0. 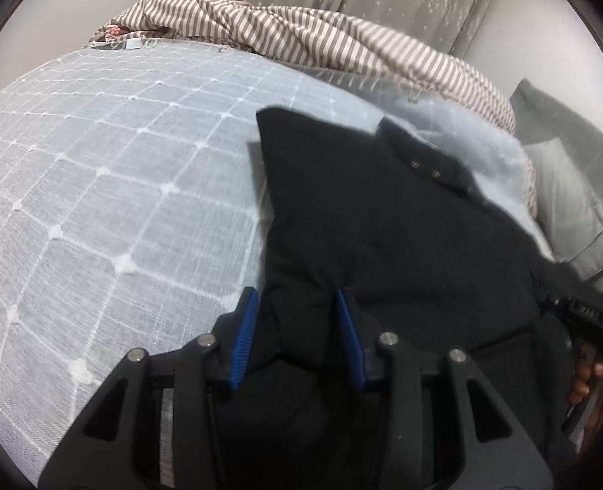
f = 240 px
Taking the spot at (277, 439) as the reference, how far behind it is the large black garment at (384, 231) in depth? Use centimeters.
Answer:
8.1 centimeters
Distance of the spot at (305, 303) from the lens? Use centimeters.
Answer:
11.2 centimeters
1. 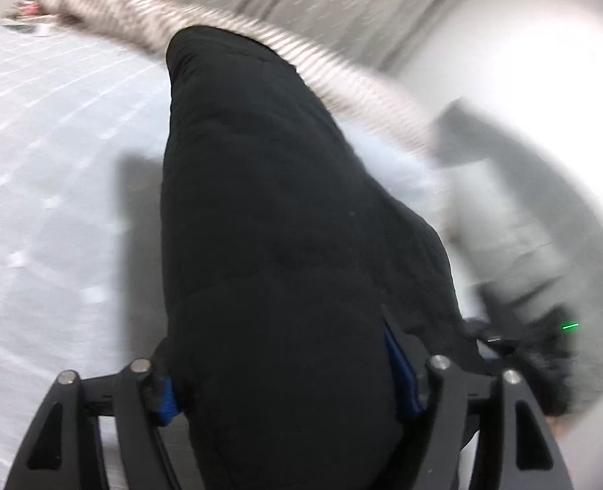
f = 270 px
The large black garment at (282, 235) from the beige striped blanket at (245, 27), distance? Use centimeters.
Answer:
72.2 centimeters
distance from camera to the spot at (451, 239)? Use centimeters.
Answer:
92.6 centimeters
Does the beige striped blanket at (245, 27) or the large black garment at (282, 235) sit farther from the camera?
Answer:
The beige striped blanket
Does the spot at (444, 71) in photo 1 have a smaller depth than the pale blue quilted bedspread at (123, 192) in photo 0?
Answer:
No
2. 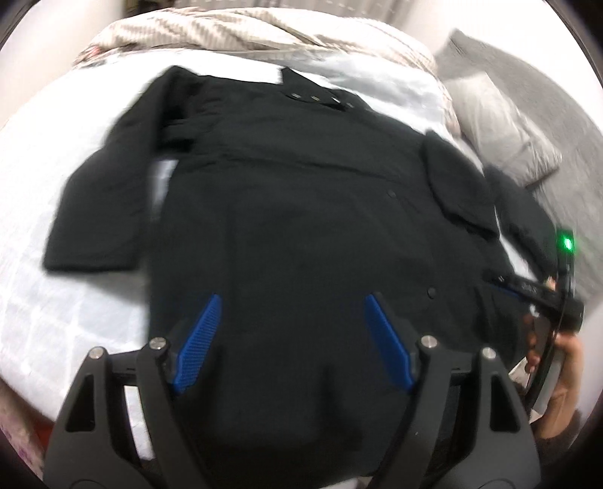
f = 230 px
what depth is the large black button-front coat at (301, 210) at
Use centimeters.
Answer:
26.3 centimeters
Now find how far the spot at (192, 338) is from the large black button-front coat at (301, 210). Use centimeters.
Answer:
20.3 centimeters
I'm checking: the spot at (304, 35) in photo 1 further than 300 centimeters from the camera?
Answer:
No
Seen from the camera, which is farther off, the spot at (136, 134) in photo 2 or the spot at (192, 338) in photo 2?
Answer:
The spot at (136, 134) in photo 2
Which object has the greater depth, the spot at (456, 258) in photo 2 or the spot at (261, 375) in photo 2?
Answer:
The spot at (456, 258) in photo 2
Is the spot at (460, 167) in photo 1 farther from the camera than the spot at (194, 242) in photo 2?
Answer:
Yes
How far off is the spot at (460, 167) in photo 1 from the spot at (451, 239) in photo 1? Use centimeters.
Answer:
34.8 centimeters
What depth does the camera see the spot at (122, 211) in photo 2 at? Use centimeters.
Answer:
16.6 centimeters
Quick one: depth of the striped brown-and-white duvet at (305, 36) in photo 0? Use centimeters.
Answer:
43.2 centimeters
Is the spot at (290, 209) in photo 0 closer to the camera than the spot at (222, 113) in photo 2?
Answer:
Yes
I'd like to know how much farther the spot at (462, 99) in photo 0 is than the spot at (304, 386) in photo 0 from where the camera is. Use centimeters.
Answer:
39.2 centimeters
